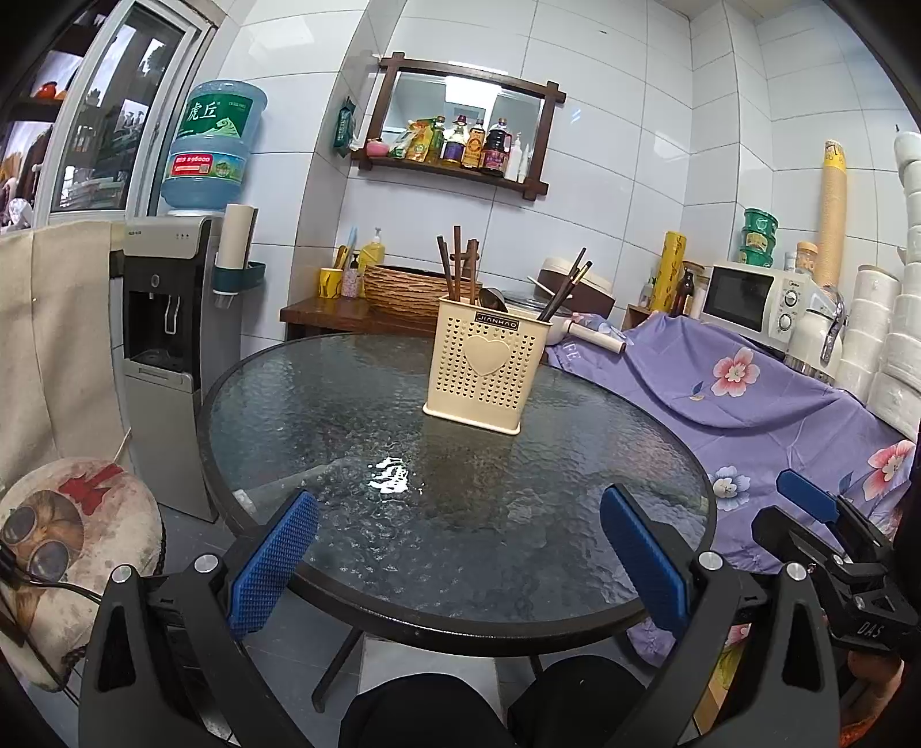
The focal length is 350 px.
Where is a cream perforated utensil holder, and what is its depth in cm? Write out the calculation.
Position in the image: (487, 354)
Opposite edges: (468, 424), (495, 311)
Size in pixels = sqrt((495 - 468)^2 + (424 - 311)^2) = 116 px
Real size ≈ 15.3 cm
Distance from the camera = focal length * real size / size in pixels = 350 * 15.3 / 116 = 46.2 cm
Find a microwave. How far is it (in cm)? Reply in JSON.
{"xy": [756, 302], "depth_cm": 79.6}
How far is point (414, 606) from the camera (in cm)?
19.8
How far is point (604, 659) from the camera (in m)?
0.342
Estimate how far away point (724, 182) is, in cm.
97.1
